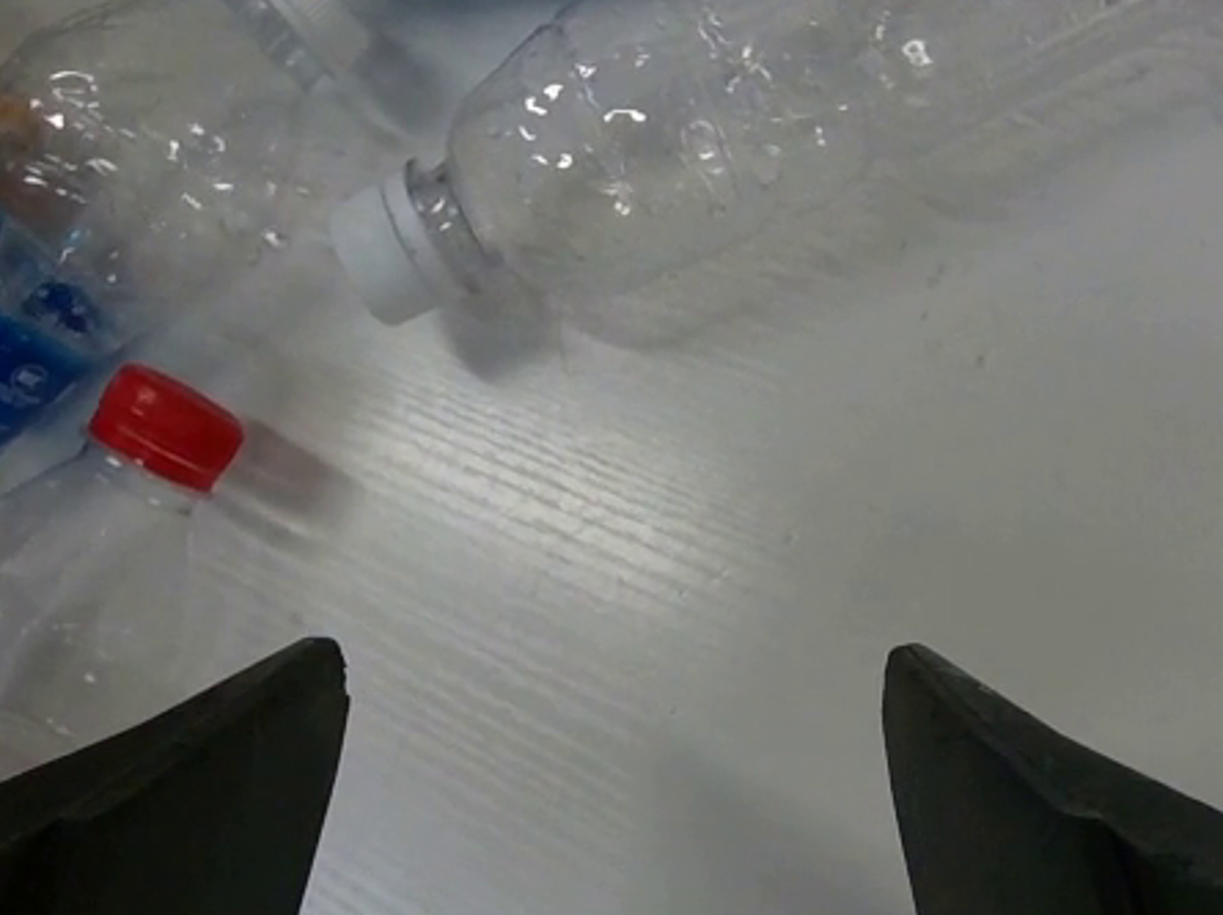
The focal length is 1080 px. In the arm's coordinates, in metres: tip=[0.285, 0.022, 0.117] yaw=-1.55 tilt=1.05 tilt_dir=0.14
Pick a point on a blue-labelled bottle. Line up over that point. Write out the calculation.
Blue-labelled bottle: at (127, 171)
Spot straight below the gripper: (718, 683)
Error right in the image ≈ -0.153 m
Error up in the image ≈ 0.132 m
Image right, in the arm's axes = (cos(yaw), sin(yaw)) = (cos(-1.55), sin(-1.55)) = (0.021, -1.000)
Image up, in the arm's axes = (-sin(yaw), cos(yaw)) = (1.000, 0.021)
Move = error right · image right + error up · image up = -0.153 · (0.021, -1.000) + 0.132 · (1.000, 0.021) = (0.129, 0.156) m
Target = tip + move = (0.285, 0.022) + (0.129, 0.156) = (0.414, 0.178) m
Distance to move = √(0.129² + 0.156²) = 0.202 m
Already lined up (within 0.02 m)? 0.202 ≥ 0.02, so no
